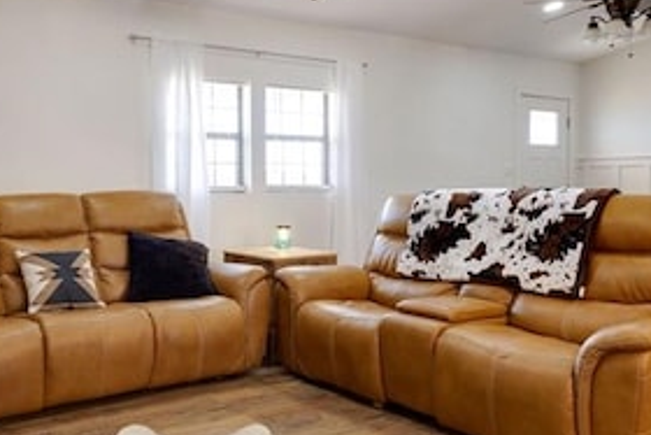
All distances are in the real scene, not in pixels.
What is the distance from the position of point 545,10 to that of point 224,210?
3.49 m

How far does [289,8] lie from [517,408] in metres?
3.51

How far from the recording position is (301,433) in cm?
297

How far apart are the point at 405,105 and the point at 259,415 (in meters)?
3.94

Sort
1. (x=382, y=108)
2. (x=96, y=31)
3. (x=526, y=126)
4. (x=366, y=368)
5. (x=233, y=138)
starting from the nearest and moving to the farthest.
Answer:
(x=366, y=368) → (x=96, y=31) → (x=233, y=138) → (x=382, y=108) → (x=526, y=126)

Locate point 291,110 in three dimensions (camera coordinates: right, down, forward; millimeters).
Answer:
(-322, -905, 5469)

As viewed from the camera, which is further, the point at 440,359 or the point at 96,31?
the point at 96,31

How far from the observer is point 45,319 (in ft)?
9.63

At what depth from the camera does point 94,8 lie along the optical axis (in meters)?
4.15

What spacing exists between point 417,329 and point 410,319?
88mm

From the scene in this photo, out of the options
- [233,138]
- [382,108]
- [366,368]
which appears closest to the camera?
[366,368]

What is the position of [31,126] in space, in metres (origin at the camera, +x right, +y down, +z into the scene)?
(-1.91, -0.59, 3.87)

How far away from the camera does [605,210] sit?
10.8ft

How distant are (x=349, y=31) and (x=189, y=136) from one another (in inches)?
79.9

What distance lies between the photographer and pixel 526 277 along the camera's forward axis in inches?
133

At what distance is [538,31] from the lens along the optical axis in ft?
22.3

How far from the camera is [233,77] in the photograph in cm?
502

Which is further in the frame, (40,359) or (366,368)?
(366,368)

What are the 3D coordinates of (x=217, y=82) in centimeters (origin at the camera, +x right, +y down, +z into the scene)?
(-86, -105, 493)

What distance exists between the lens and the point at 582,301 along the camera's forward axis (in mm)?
3196

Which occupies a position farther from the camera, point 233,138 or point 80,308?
point 233,138

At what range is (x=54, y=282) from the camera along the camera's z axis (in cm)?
325

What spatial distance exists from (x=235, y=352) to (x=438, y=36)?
4091 millimetres
